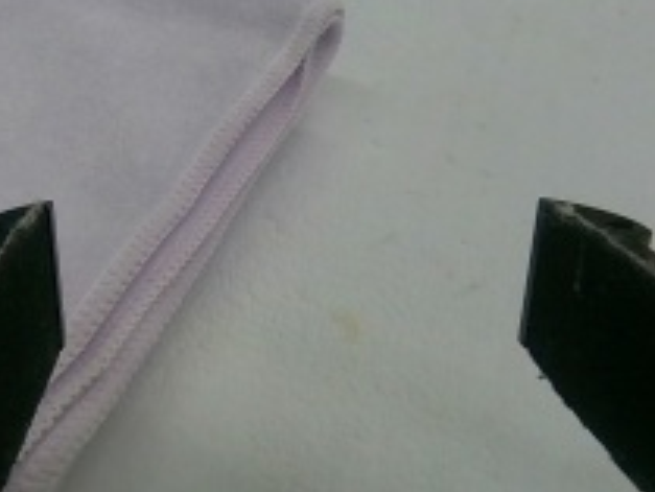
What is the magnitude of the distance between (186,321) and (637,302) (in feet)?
0.383

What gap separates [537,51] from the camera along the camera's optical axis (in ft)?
0.893

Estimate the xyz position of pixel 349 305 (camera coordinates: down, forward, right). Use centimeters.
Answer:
(1.6, 18.4, 0.5)

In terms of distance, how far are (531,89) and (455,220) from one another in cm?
7.6

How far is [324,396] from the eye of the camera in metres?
0.166

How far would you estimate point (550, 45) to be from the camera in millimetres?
275

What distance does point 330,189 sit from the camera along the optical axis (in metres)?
0.212

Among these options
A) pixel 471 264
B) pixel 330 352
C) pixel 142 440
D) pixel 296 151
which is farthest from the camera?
pixel 296 151

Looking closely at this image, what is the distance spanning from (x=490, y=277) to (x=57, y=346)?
129 millimetres

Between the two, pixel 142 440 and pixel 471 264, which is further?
pixel 471 264

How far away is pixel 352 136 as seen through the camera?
0.229 m

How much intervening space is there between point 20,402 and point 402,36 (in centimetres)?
22.7

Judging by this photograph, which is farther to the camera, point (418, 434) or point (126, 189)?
point (126, 189)

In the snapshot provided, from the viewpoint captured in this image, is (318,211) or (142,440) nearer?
(142,440)

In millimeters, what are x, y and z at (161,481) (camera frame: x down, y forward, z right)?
(51, 147, -37)

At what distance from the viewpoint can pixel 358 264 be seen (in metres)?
0.193

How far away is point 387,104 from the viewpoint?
0.793 ft

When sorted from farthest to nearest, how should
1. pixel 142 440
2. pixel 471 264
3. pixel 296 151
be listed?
1. pixel 296 151
2. pixel 471 264
3. pixel 142 440

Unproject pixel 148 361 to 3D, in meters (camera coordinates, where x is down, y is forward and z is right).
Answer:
(0.029, 0.166, -0.044)

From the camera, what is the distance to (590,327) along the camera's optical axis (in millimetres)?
92

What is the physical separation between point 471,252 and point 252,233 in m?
0.062

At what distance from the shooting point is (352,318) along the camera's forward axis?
0.596 feet

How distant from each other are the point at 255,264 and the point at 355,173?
0.160ft
